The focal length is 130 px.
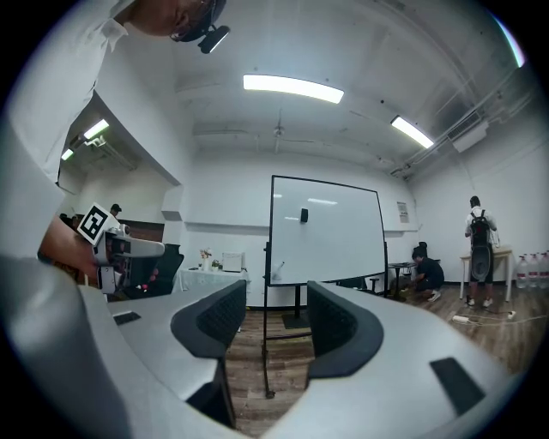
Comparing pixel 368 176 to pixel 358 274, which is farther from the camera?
pixel 368 176

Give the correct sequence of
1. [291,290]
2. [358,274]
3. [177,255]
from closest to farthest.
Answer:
[358,274] < [177,255] < [291,290]

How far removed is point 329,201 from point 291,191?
1.228 ft

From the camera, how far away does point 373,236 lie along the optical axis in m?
1.131

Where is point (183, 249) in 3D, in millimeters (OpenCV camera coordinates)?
(-1650, 574, 2000)

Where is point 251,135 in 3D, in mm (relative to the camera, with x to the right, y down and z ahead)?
(-446, -1558, 2177)

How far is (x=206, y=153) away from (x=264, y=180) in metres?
1.485

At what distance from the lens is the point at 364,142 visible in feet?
7.683

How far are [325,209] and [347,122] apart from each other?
2.195m

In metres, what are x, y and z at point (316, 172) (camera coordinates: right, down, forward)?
(0.879, -0.958, 2.601)

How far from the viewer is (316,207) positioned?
1.101m

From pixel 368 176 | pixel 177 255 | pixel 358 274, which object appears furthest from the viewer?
pixel 368 176

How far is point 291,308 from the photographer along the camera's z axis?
2046 mm

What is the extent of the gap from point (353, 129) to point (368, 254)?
248.4 centimetres

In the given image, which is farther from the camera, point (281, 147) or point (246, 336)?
point (281, 147)

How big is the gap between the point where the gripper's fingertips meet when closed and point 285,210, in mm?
960

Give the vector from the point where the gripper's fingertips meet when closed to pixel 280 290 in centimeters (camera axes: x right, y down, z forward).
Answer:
(10.2, 122.4, 200.5)

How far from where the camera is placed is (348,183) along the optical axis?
2619 mm

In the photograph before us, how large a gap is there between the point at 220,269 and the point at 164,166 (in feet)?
5.905

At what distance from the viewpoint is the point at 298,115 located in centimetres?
195.5

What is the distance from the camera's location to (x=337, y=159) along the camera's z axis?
9.057 feet

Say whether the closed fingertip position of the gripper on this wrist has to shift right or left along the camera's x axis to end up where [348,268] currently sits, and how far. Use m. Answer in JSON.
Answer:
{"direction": "right", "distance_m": 0.646}

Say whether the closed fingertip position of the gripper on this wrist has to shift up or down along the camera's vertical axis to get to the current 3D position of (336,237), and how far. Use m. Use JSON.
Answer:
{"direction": "down", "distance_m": 0.114}

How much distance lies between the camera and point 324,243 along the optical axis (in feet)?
3.380

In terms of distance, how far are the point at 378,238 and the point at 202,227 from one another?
260.9 cm

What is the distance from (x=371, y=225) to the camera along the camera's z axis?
45.46 inches

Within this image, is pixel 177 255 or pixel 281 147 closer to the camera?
pixel 177 255
